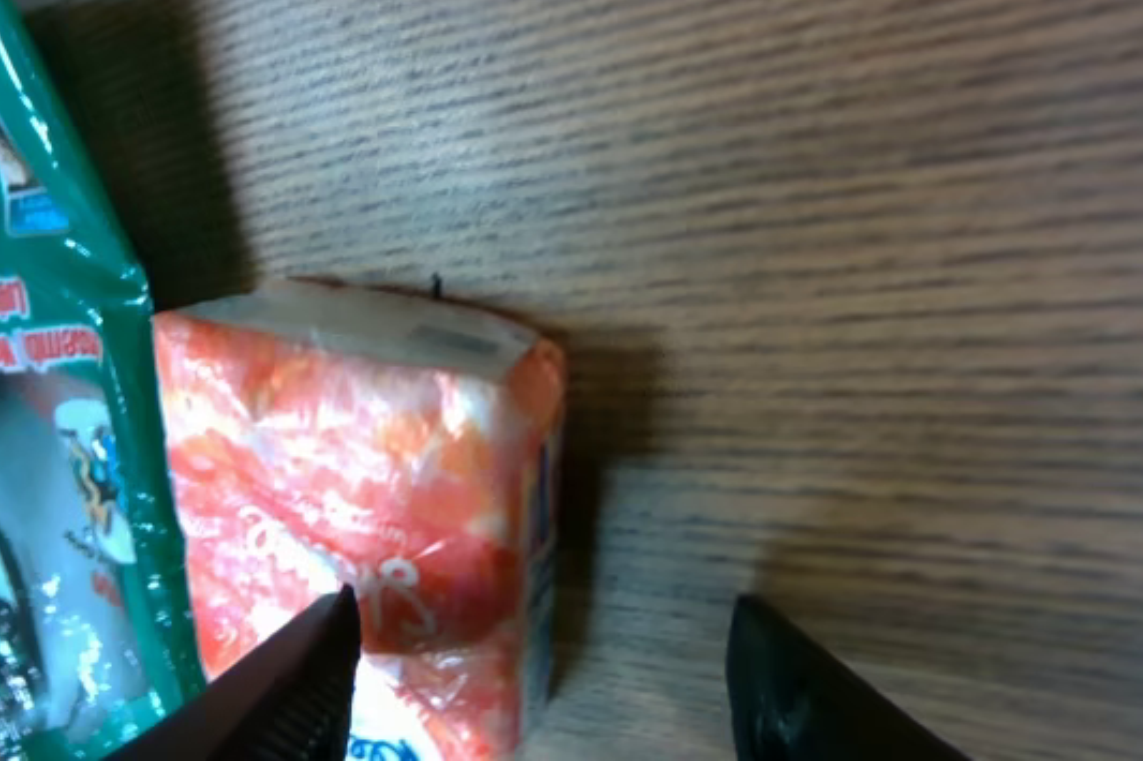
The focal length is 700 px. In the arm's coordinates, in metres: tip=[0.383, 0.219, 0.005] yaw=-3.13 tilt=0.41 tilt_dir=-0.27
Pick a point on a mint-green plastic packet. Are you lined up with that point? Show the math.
Mint-green plastic packet: pixel (18, 496)
Where the gripper would land: (541, 627)
Error right in the image ≈ -0.123 m
Error up in the image ≈ -0.009 m, after correcting for the viewing angle (in raw pixels, the point is above the landing spot)
Image right, in the arm's axes = (cos(yaw), sin(yaw)) = (cos(-3.13), sin(-3.13)) = (-1.000, -0.012)
Image up, in the arm's axes = (-sin(yaw), cos(yaw)) = (0.012, -1.000)
Move = error right × image right + error up × image up = -0.123 × (-1.000, -0.012) + (-0.009) × (0.012, -1.000) = (0.123, 0.010) m
Target = tip + move = (0.383, 0.219) + (0.123, 0.010) = (0.506, 0.229) m
Distance to move = √(0.123² + 0.010²) = 0.123 m
Lined up (within 0.02 m)? 0.123 ≥ 0.02, so no
